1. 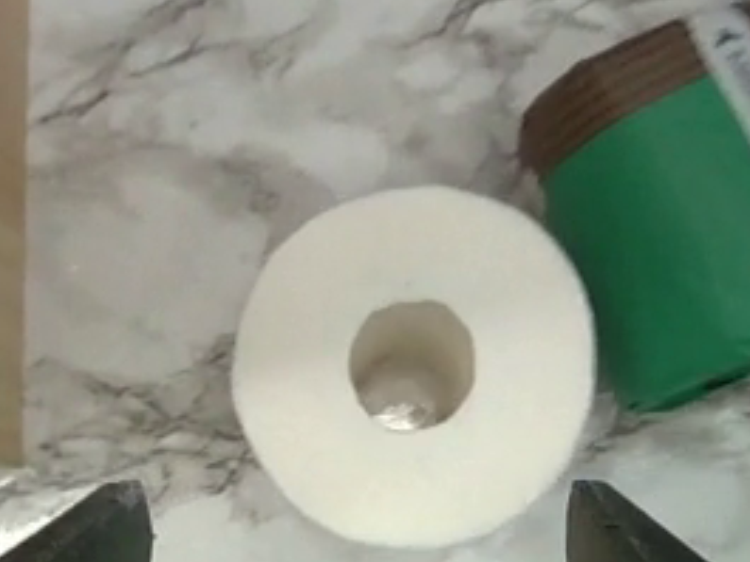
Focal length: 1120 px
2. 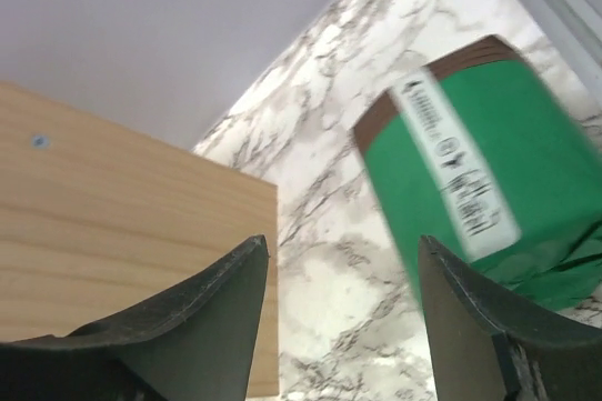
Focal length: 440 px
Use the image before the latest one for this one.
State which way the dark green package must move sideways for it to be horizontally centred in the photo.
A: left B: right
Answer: A
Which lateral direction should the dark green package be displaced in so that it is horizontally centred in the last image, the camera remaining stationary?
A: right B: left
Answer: B
